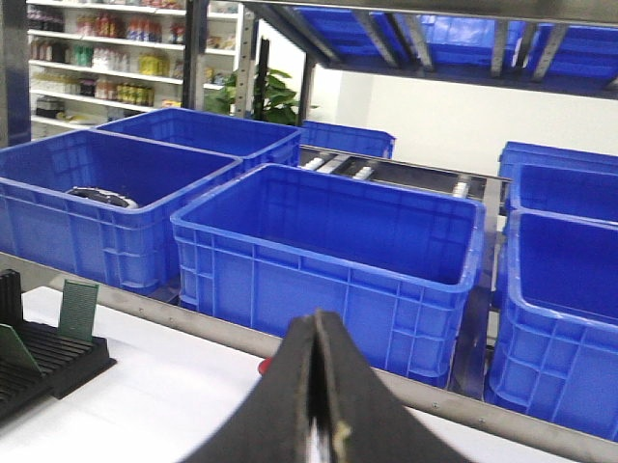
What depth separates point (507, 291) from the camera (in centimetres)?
56.7

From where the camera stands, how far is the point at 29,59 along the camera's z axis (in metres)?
0.98

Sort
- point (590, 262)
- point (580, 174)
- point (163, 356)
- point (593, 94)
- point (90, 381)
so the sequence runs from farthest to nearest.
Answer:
1. point (593, 94)
2. point (580, 174)
3. point (590, 262)
4. point (163, 356)
5. point (90, 381)

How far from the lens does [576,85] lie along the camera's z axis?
2.06 m

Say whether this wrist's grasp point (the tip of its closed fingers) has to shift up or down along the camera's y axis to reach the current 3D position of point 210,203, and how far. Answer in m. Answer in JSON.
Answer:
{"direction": "up", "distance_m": 0.060}

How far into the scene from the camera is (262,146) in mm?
1279

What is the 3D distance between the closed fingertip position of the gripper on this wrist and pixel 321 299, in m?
0.53

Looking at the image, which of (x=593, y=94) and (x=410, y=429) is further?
(x=593, y=94)

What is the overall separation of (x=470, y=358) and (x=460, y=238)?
0.24 m

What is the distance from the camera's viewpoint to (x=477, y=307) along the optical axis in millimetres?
795

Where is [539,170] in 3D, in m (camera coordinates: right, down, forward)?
(0.509, -0.110, 1.046)

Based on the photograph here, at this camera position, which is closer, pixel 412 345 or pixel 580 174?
pixel 412 345

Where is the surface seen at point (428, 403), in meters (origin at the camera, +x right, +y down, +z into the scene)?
(0.157, 0.236, 0.617)

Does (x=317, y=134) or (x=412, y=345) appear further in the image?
(x=317, y=134)

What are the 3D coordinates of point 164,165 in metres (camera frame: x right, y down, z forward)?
(-0.310, -0.121, 1.046)

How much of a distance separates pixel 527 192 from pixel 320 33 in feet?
4.47

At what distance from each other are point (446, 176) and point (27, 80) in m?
1.13

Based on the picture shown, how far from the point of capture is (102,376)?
24.14 inches

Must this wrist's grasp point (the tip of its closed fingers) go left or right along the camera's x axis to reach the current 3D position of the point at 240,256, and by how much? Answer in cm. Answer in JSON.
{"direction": "left", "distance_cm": 9.3}

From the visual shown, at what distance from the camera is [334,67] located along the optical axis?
2.45 metres

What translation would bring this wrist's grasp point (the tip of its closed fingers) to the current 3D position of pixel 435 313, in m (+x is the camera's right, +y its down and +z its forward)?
(0.155, 0.081, 0.462)

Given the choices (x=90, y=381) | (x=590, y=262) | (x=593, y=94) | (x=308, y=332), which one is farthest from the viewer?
(x=593, y=94)

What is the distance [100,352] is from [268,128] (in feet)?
2.56

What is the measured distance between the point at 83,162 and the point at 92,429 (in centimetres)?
73.8

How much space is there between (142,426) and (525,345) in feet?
1.46

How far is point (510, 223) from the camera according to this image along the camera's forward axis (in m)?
0.75

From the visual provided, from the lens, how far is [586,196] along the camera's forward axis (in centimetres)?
102.3
